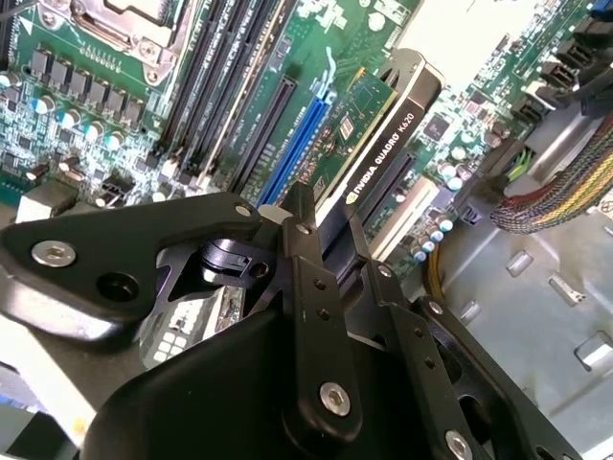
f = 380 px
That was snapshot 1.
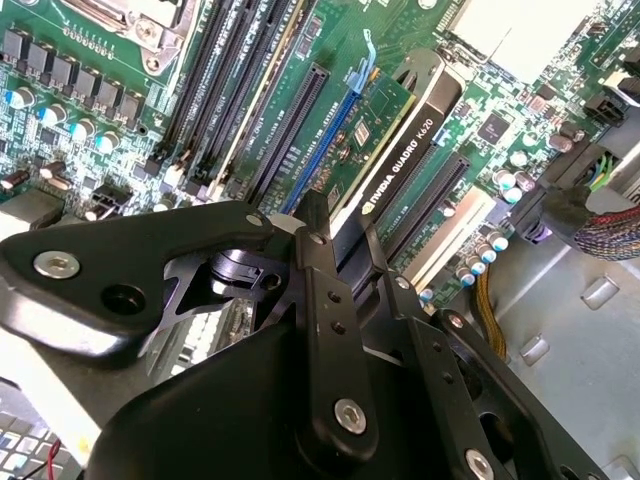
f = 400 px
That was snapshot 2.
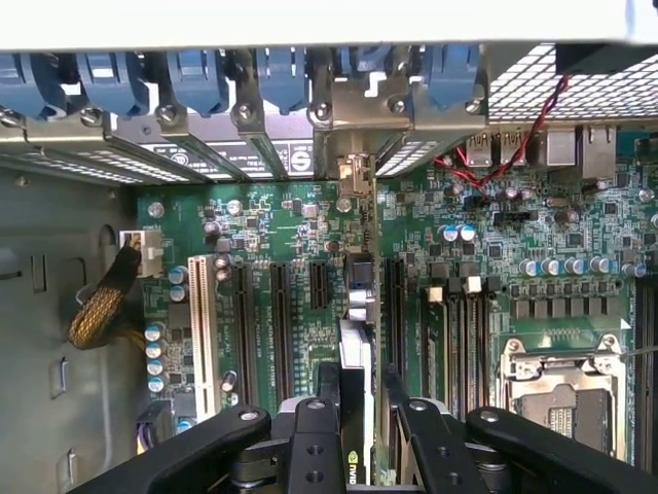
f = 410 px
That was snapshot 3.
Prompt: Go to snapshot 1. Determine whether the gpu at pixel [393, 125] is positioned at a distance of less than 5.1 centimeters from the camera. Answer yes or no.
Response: No

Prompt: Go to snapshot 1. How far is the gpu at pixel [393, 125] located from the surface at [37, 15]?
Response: The Euclidean distance from the gpu at pixel [393, 125] to the surface at [37, 15] measures 19.6 centimeters.

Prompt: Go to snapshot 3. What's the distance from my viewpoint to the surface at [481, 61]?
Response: In camera coordinates, the surface at [481, 61] has a depth of 9.9 centimeters.

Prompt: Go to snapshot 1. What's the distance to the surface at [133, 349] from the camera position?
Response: The camera is separated from the surface at [133, 349] by 6.8 centimeters.

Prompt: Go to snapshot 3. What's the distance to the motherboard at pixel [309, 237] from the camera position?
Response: Looking through the camera, the motherboard at pixel [309, 237] is about 21.7 centimeters away.

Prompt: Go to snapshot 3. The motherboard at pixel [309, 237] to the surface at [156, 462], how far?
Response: The distance from the motherboard at pixel [309, 237] to the surface at [156, 462] is 14.5 centimeters.

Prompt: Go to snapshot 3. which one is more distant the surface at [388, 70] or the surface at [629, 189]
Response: Of the surface at [388, 70] and the surface at [629, 189], the one farther from the camera is the surface at [629, 189].

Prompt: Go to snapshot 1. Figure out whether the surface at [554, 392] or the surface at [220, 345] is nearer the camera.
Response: Between the surface at [220, 345] and the surface at [554, 392], the lens is nearest to the surface at [220, 345].

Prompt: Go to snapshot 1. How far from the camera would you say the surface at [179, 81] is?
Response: The distance from the camera to the surface at [179, 81] comes out to 20.7 centimeters.

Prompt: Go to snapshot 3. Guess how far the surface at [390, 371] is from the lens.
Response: Measured from the camera, the surface at [390, 371] is 15.1 centimeters away.

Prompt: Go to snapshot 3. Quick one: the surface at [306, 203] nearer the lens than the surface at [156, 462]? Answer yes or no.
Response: No

